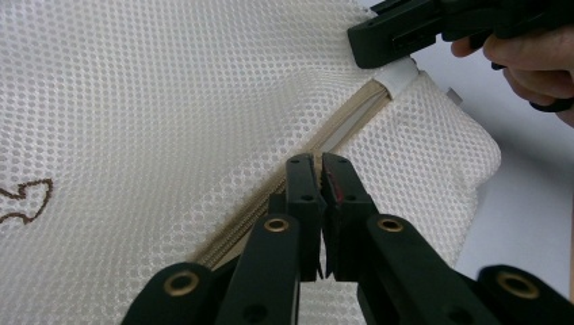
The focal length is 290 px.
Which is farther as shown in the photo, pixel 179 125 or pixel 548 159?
pixel 548 159

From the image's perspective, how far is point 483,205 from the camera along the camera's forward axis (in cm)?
18.6

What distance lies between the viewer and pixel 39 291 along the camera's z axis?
0.302 ft

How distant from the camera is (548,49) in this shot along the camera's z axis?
0.435 feet

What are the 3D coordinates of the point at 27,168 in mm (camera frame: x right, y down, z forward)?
(-121, 3, 137)

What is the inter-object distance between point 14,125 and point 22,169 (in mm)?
21

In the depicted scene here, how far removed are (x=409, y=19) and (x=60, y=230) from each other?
0.174 meters

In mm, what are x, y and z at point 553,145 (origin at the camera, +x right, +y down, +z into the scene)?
(216, -13, 235)

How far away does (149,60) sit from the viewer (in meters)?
0.168

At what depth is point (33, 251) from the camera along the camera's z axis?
0.328 ft

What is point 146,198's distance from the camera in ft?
0.394

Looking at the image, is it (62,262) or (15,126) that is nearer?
(62,262)

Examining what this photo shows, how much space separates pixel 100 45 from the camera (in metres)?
0.164

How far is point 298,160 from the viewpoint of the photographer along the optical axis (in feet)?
0.327

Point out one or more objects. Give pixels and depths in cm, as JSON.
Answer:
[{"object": "zipper", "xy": [325, 136], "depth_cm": 12.3}]

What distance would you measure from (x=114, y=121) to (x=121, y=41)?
4.9cm

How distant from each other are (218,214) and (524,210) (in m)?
0.201

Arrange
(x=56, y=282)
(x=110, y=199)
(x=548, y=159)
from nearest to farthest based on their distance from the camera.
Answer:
(x=56, y=282), (x=110, y=199), (x=548, y=159)
